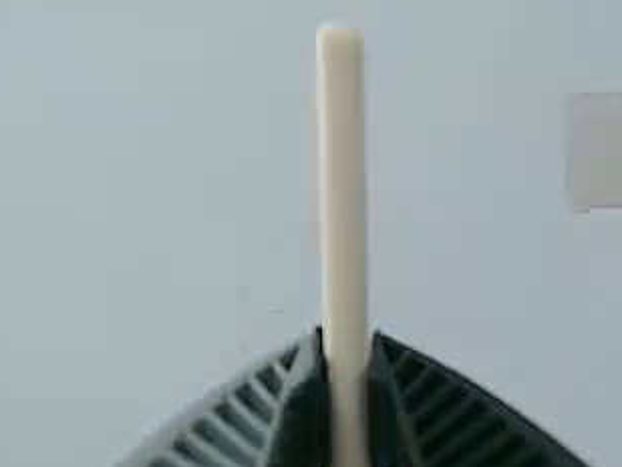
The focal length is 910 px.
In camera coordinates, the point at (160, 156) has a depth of 400 millimeters.
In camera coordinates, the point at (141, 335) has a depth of 411 millimeters.
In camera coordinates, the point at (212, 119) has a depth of 397 millimeters.
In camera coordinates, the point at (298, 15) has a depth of 388 millimeters.
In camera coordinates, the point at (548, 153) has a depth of 391 millimeters.
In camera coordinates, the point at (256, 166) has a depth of 400 millimeters.
